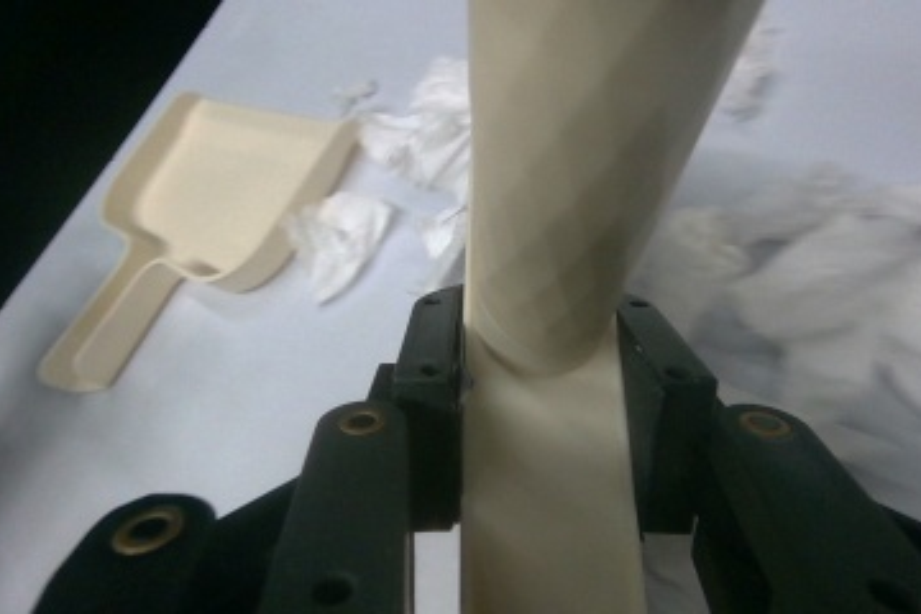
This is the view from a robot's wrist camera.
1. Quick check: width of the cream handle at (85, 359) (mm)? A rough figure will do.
32 mm.
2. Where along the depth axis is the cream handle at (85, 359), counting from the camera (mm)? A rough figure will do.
270 mm.
